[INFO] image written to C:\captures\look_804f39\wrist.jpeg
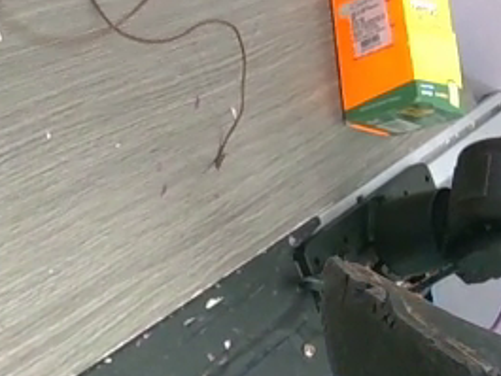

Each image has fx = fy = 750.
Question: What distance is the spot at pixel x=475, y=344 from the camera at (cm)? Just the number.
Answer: 10.5

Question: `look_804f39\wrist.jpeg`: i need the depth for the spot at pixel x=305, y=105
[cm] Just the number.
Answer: 59.2

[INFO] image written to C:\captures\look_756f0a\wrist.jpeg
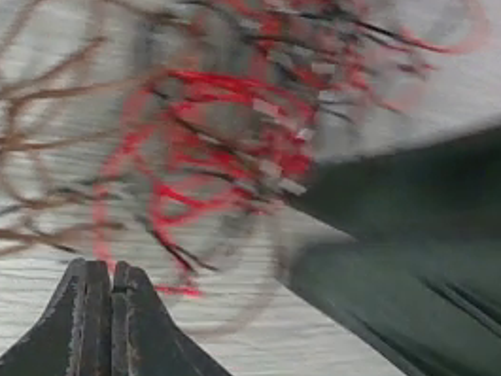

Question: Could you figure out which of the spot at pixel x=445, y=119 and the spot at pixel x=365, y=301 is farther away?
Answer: spot at pixel x=445, y=119

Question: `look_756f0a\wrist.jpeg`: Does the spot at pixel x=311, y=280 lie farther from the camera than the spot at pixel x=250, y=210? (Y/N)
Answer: N

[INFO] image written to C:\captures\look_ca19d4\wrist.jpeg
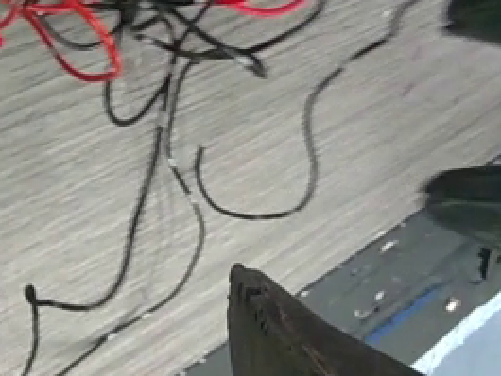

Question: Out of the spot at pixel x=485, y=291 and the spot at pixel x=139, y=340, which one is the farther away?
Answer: spot at pixel x=485, y=291

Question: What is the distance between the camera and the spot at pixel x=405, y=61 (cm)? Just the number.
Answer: 30.2

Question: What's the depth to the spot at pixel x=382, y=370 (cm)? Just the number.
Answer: 9.3

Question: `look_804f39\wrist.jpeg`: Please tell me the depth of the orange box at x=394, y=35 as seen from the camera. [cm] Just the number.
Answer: 59.9

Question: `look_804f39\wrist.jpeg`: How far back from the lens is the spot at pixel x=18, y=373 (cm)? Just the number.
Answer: 36.9

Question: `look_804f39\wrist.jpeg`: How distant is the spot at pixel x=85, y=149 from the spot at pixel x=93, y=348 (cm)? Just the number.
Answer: 11.5

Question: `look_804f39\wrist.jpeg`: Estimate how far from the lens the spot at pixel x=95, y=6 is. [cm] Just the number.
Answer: 45.5

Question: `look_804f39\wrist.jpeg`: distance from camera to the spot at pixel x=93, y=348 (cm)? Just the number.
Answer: 40.6

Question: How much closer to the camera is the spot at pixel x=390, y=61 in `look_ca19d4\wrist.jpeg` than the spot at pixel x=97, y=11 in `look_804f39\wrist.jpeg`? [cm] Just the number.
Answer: 16.2

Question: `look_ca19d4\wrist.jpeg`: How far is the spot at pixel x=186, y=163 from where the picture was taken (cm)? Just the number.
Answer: 22.8

